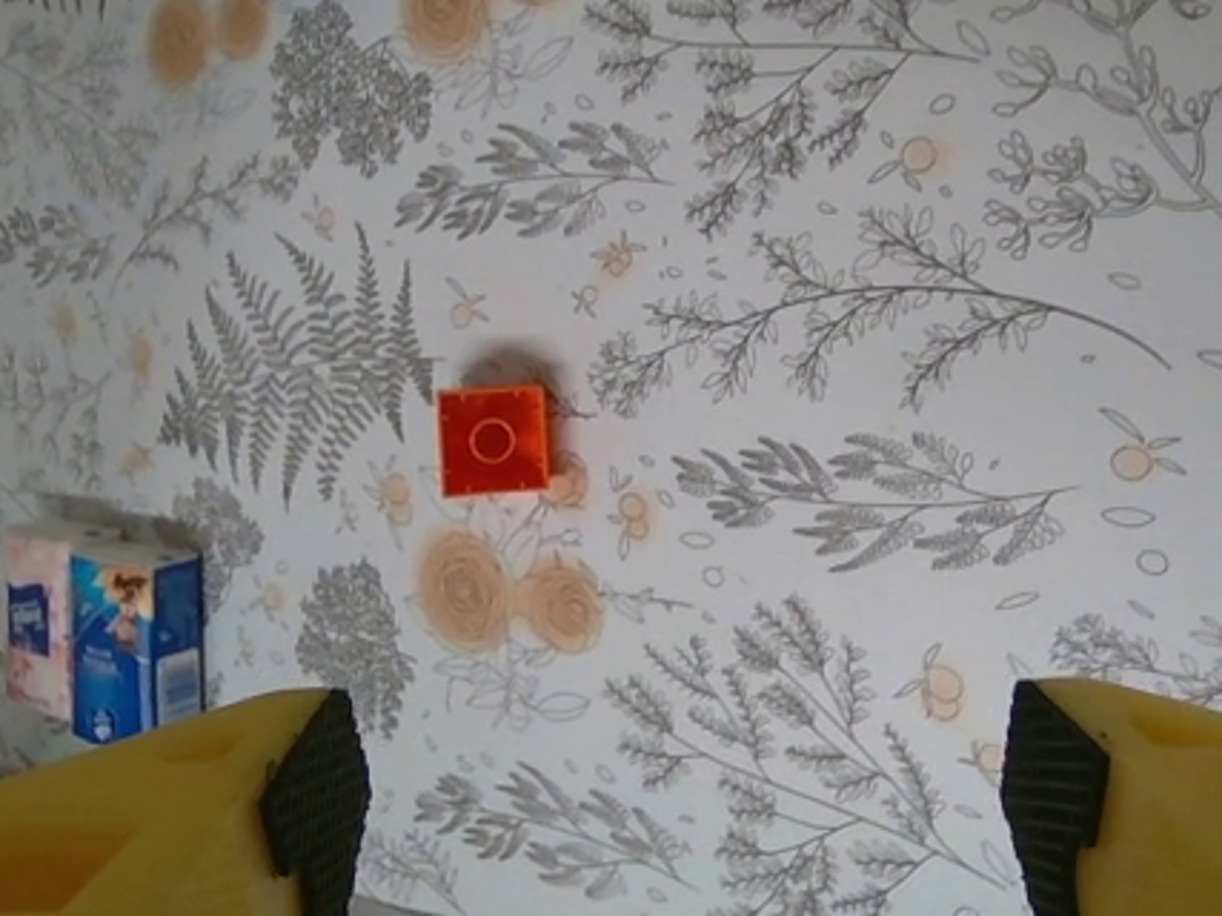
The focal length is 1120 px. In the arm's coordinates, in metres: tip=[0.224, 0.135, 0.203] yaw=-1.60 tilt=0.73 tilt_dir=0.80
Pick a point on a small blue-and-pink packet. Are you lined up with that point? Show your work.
Small blue-and-pink packet: at (107, 625)
Where the gripper would land if lowered vertically: (1143, 481)
Gap right in the image ≈ -0.370 m
Gap up in the image ≈ -0.073 m
Image right, in the arm's axes = (cos(yaw), sin(yaw)) = (cos(-1.60), sin(-1.60)) = (-0.029, -1.000)
Image up, in the arm's axes = (-sin(yaw), cos(yaw)) = (1.000, -0.029)
Move = gap right × image right + gap up × image up = -0.370 × (-0.029, -1.000) + (-0.073) × (1.000, -0.029) = (-0.062, 0.372) m
Target = tip + move = (0.224, 0.135) + (-0.062, 0.372) = (0.162, 0.507) m
Distance to move = √((-0.062)² + 0.372²) = 0.377 m
Lined up (within 0.02 m)? 0.377 ≥ 0.02, so no
